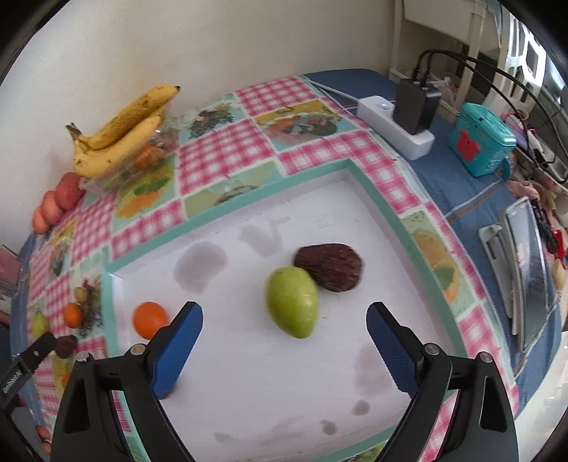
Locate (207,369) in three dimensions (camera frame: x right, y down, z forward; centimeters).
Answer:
(-6.4, 10.6, 15.6)

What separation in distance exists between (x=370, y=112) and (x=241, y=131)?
0.183 metres

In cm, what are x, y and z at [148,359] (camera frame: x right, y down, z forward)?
(-5.0, 4.3, 6.2)

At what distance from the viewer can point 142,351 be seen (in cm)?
6.5

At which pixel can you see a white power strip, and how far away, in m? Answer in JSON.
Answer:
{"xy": [390, 130], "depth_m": 0.227}

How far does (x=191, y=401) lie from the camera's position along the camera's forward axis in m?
0.143

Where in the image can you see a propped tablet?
(525,267)

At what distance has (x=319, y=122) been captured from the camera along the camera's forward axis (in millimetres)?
261

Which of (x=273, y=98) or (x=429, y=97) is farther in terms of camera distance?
(x=273, y=98)

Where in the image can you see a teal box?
(481,142)

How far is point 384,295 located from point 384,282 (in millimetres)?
11

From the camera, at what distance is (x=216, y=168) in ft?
0.793

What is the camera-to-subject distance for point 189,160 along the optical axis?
0.263 m

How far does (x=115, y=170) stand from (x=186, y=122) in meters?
0.162

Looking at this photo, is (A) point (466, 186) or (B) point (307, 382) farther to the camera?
(A) point (466, 186)

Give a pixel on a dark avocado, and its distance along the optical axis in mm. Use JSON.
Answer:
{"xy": [330, 267], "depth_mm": 150}

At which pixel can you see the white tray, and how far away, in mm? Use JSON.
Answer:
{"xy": [227, 210], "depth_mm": 195}

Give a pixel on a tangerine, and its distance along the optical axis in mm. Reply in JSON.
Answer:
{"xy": [150, 319], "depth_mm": 152}

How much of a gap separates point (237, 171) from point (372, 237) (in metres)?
0.161

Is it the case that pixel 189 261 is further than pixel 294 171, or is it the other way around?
pixel 294 171

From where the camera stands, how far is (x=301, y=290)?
0.141 metres

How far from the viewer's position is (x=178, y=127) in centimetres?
32.4

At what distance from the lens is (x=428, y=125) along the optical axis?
0.645 ft
